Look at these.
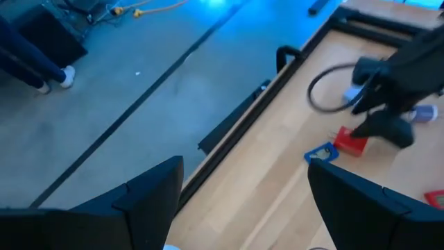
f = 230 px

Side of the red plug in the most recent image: right.
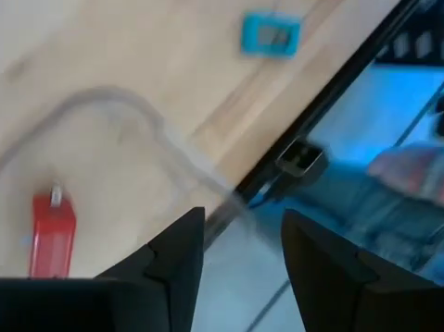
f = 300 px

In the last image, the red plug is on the left.
